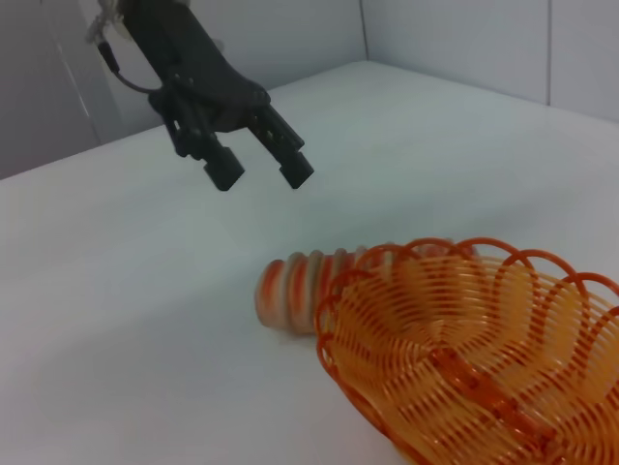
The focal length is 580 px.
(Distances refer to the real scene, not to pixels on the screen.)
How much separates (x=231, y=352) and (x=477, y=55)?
0.496 meters

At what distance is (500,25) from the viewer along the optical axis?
2.112ft

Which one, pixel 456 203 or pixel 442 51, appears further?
pixel 442 51

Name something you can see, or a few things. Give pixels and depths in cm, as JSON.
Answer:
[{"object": "bread", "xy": [290, 285], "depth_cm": 35.5}]

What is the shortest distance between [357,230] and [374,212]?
3.0 cm

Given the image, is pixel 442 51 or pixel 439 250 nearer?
pixel 439 250

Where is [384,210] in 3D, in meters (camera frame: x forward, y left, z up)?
(0.494, -0.058, 0.020)

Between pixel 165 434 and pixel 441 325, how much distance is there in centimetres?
16.8

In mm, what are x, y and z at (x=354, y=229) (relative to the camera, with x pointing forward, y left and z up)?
(479, -32, 4)

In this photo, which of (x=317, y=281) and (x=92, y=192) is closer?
(x=317, y=281)

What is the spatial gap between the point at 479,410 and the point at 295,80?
0.741m

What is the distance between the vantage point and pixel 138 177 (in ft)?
2.272

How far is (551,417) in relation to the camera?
0.282 metres

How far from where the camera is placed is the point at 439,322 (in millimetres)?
351

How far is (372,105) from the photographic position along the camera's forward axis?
747 millimetres

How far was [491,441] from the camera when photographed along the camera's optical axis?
277 millimetres

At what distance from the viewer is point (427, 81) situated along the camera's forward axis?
78.2 cm

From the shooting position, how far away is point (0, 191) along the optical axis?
2.463 feet
